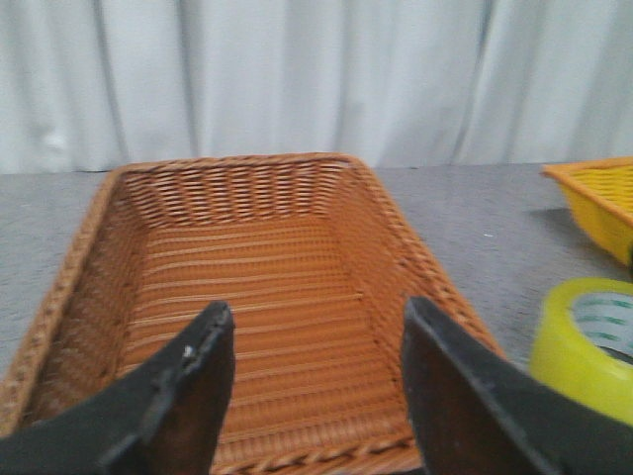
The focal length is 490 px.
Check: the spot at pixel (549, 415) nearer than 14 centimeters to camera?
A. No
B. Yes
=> B.
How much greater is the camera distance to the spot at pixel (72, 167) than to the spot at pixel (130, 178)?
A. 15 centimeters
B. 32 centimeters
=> A.
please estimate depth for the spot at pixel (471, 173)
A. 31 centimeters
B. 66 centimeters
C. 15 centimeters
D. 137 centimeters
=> B.
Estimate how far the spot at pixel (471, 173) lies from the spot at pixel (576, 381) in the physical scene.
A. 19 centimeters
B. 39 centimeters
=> B.
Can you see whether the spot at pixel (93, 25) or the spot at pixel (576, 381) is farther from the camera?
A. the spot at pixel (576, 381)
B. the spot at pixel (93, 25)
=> B.
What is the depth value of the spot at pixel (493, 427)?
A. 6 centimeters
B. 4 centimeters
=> A.
